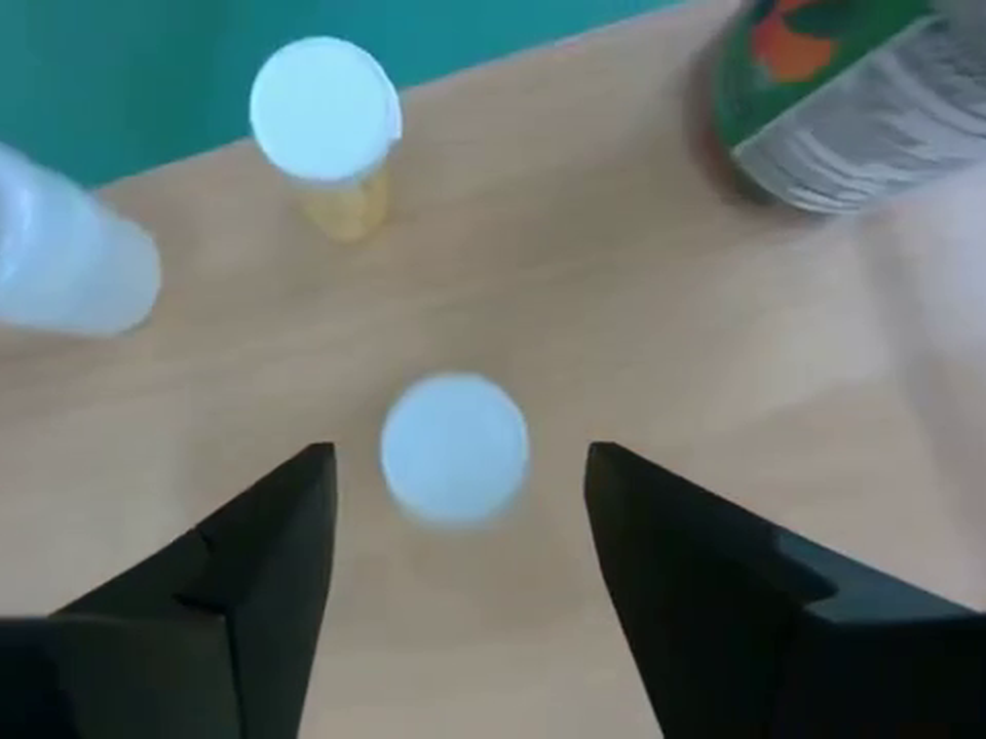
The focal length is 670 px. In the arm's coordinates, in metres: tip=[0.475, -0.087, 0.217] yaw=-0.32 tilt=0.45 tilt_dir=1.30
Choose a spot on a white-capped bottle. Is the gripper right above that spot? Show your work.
White-capped bottle: at (452, 446)
Going straight down, the gripper lands at: (479, 477)
Gap right in the picture: about -0.005 m
Gap up in the picture: about 0.005 m
Picture right, in the arm's axes = (cos(yaw), sin(yaw)) = (cos(-0.32), sin(-0.32)) = (0.949, -0.315)
Picture up, in the arm's axes = (-sin(yaw), cos(yaw)) = (0.315, 0.949)
Move = gap right * picture right + gap up * picture up = -0.005 * (0.949, -0.315) + 0.005 * (0.315, 0.949) = (-0.003, 0.006) m
Goal = tip + move = (0.475, -0.087) + (-0.003, 0.006) = (0.472, -0.081) m
Distance to move = sqrt((-0.003)^2 + 0.006^2) = 0.007 m
Lined up (within 0.02 m)? 0.007 < 0.02, so yes
